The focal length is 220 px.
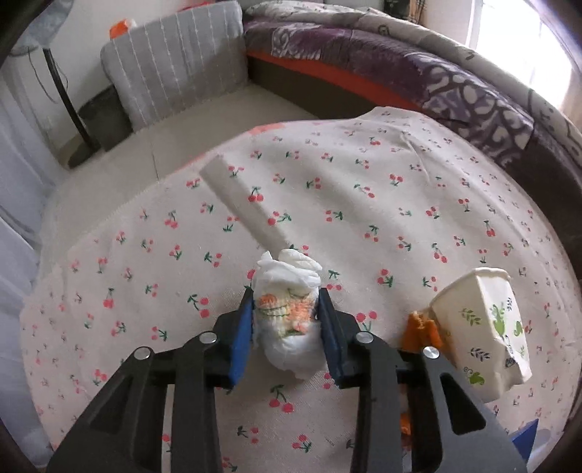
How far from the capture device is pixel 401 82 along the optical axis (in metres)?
0.334

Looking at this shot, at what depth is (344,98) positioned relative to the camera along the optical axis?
0.521 metres

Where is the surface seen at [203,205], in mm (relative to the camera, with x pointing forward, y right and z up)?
(176, -69, 30)

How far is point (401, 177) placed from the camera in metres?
0.184

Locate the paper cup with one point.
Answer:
(483, 327)

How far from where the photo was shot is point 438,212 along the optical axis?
16.4cm

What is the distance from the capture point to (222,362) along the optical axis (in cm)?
6.8

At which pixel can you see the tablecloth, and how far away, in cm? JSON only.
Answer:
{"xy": [363, 203], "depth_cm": 16.3}

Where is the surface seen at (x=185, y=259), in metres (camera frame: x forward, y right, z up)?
(0.152, -0.074, -0.013)

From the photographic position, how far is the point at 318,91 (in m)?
0.604

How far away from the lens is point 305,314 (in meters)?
0.102

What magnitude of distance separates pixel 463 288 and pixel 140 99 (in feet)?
3.834

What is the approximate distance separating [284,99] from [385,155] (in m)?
0.817

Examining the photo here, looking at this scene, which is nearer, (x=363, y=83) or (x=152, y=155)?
(x=363, y=83)

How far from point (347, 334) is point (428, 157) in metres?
0.212

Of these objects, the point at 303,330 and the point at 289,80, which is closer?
the point at 303,330

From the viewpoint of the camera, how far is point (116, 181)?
62.9cm

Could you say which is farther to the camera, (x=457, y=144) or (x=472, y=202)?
(x=457, y=144)

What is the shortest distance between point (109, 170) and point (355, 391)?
40.69 inches
